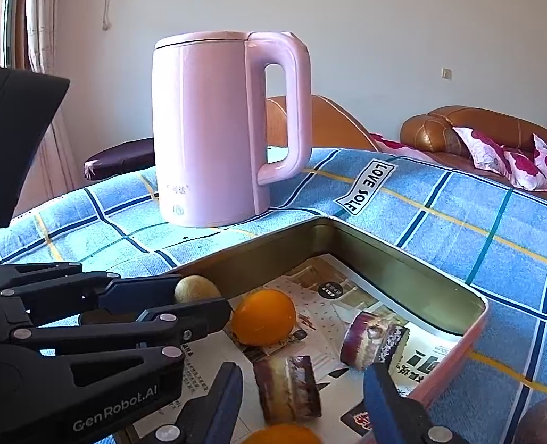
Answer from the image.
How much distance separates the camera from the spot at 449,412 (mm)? 137 millimetres
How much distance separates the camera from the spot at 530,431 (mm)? 91 millimetres
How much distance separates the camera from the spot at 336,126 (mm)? 1113 millimetres
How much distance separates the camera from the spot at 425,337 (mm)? 187 millimetres
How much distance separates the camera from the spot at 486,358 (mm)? 168 millimetres
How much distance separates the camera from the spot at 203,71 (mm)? 300 millimetres
